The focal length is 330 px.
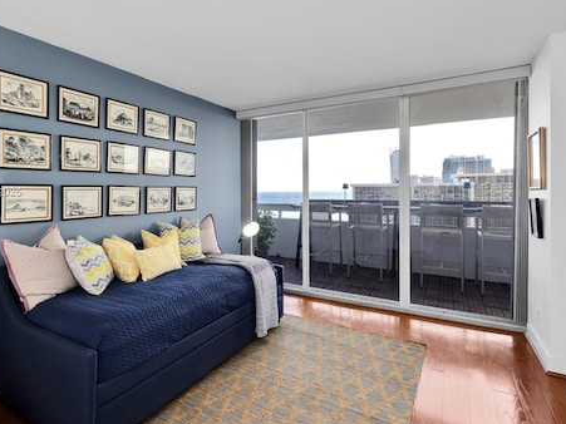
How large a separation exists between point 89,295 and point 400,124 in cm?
346

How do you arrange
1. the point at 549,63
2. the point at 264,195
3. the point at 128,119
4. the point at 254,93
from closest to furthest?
the point at 549,63 → the point at 128,119 → the point at 254,93 → the point at 264,195

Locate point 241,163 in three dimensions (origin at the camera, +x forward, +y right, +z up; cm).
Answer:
(478, -63, 73)

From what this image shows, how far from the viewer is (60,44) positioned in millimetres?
2423

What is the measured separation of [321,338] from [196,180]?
2310mm

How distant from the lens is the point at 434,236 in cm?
379

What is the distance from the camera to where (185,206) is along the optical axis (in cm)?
384

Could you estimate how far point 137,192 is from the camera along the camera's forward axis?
321 cm

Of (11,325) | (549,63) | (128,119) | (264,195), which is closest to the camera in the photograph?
(11,325)

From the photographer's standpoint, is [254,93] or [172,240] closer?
[172,240]

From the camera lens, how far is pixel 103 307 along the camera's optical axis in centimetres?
193

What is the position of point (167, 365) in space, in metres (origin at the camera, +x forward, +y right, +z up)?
(2.09, -0.74, -0.97)

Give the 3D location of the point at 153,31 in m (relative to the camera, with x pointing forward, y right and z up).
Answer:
(2.29, -0.96, 1.34)

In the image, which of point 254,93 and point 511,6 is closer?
point 511,6

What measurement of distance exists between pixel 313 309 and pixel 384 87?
2.68 metres

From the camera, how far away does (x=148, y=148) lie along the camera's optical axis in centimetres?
331

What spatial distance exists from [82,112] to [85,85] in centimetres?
25

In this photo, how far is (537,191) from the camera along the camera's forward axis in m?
2.92

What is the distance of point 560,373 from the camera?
264 cm

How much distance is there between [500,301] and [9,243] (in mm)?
4340

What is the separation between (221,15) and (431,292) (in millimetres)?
3536

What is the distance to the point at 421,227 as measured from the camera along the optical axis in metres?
3.81

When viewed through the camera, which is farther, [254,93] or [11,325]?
[254,93]
